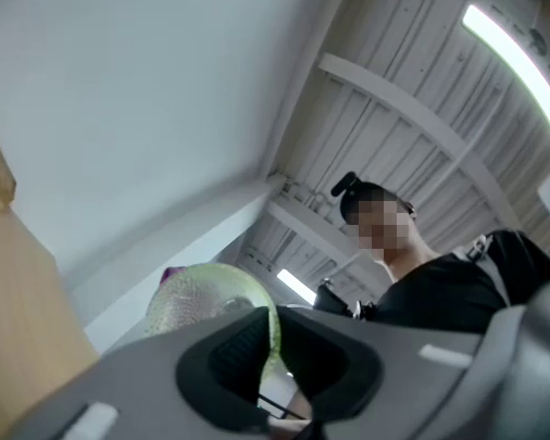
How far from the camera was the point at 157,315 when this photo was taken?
101 millimetres

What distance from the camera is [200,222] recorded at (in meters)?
1.12

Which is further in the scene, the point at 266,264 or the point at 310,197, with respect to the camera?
the point at 266,264

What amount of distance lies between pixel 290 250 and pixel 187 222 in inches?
69.94

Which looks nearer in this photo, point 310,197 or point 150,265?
point 150,265

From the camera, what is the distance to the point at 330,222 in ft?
6.43

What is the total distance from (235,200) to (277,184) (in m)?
0.60

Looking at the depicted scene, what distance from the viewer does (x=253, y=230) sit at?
2.75m

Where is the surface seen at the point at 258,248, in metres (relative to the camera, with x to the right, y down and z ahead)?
(-0.305, 0.520, 2.953)

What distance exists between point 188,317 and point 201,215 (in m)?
1.16

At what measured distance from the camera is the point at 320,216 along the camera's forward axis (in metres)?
1.99

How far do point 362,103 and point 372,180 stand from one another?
28.34 inches

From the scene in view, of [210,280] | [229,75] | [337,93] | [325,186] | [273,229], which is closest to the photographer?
[210,280]

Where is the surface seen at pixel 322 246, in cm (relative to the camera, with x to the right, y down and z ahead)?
(55.0, 30.0, 185.4)

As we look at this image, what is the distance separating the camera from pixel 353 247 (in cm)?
188.0

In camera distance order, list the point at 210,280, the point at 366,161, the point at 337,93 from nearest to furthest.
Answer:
the point at 210,280
the point at 337,93
the point at 366,161

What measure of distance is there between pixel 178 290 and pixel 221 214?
118.5cm

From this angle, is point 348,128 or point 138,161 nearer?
point 138,161

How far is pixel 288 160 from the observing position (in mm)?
1809

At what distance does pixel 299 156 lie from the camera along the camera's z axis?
5.665 ft

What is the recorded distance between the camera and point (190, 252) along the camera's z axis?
3.417 feet

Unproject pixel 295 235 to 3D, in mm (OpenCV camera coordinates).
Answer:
(291, 218, 2340)

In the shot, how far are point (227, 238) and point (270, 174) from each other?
84.3 centimetres
